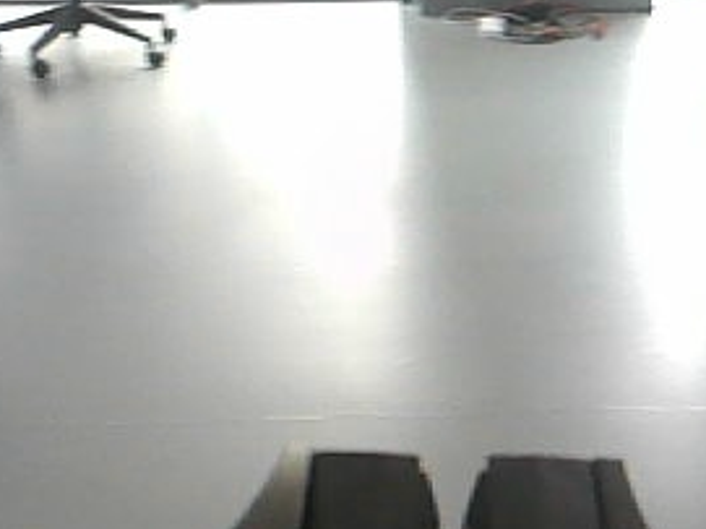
What's the 3D distance the surface at column 386, row 347 to the surface at column 597, row 350? A rough figure will do. Answer in a sentence.
The distance separating the surface at column 386, row 347 and the surface at column 597, row 350 is roughly 0.4 metres.
Report the depth value at the surface at column 597, row 350. A rough figure will do. Answer in a sentence.
The camera depth at the surface at column 597, row 350 is 2.2 metres.
Give me the range from the camera to the surface at column 618, row 191. A rough figure will do. Answer in a sentence.
The picture puts the surface at column 618, row 191 at a depth of 2.9 metres.
Depth estimate for the surface at column 616, row 363, please. A rough figure will do. Answer in a sentence.
In camera coordinates, the surface at column 616, row 363 has a depth of 2.1 metres.
